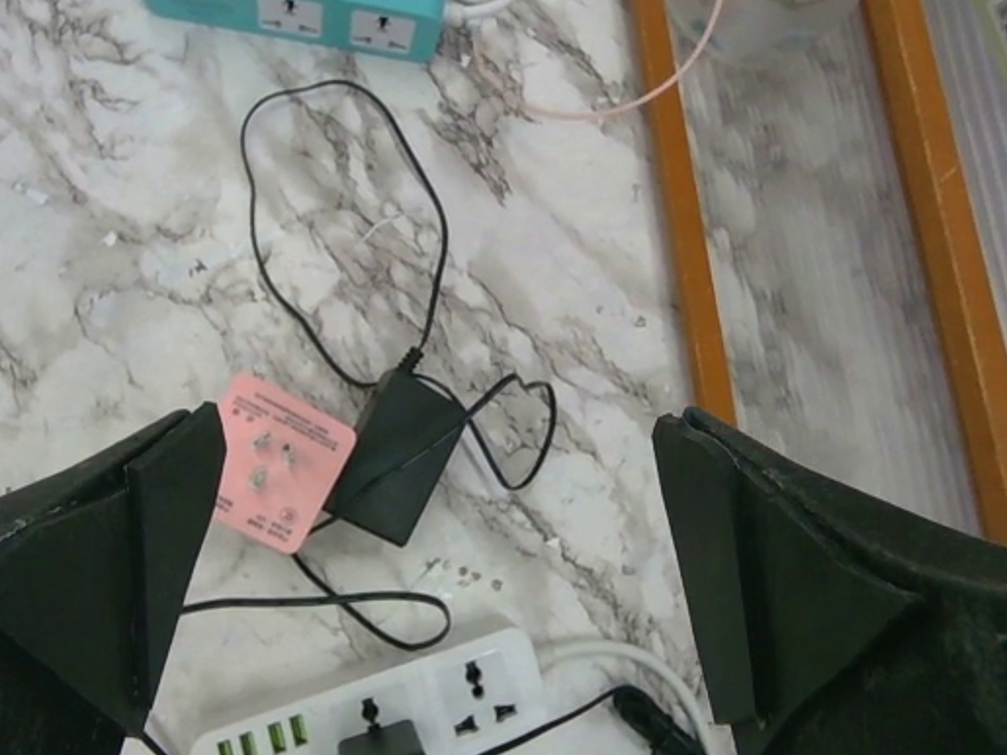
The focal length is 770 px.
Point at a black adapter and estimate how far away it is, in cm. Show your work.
Position in the image: (411, 425)
Edge pixels: (360, 526), (429, 388)
Size in the image = √((429 − 360)² + (526 − 388)²) = 154 px
Physical size ≈ 7.0 cm
Distance from the camera = focal length × physical size / size in the image = 770 × 7.0 / 154 = 35.0 cm
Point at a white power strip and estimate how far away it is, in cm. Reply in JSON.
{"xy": [472, 695], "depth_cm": 35.4}
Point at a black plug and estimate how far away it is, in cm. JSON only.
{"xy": [675, 748], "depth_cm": 38.0}
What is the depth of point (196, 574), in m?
0.37
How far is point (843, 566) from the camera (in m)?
0.08
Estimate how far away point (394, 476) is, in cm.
35.1
